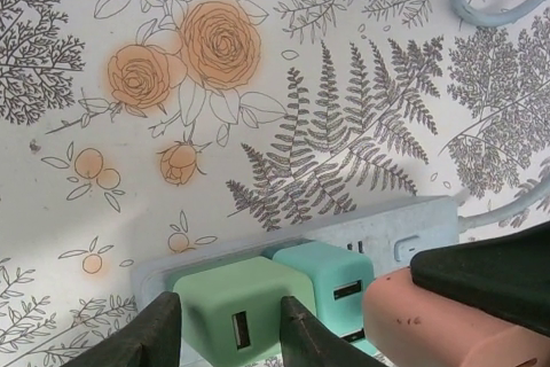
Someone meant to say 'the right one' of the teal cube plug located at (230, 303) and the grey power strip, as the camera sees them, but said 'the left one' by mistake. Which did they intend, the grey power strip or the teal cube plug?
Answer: The grey power strip
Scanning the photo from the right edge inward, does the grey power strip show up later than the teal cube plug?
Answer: No
